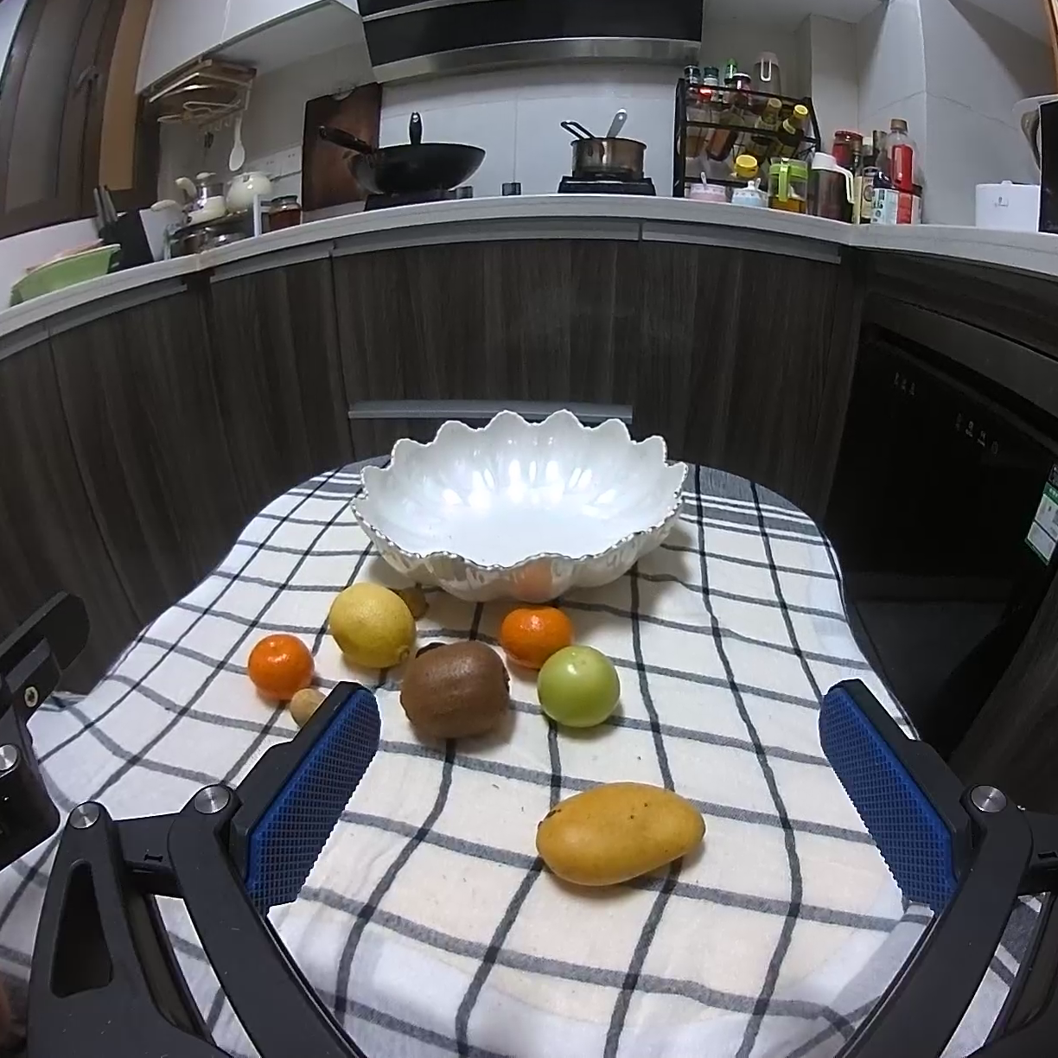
What's the minimum gripper opening that fits around the green apple located at (x=579, y=685)?
A) 46 mm
B) 27 mm
Answer: A
camera to the kiwi located at (x=454, y=692) distance pls
A) 534 mm
B) 133 mm
C) 67 mm
D) 267 mm
Answer: D
In this image, which is closer: the mango located at (x=613, y=833) or the lemon located at (x=367, y=619)?
A) the mango
B) the lemon
Answer: A
Which is closer to where the photo was taken from, the white scalloped bowl located at (x=516, y=509) or the green apple located at (x=579, y=685)?
A) the green apple
B) the white scalloped bowl
Answer: A
please estimate depth for the black dishwasher located at (x=972, y=439)
A) 498 mm
B) 236 mm
Answer: A
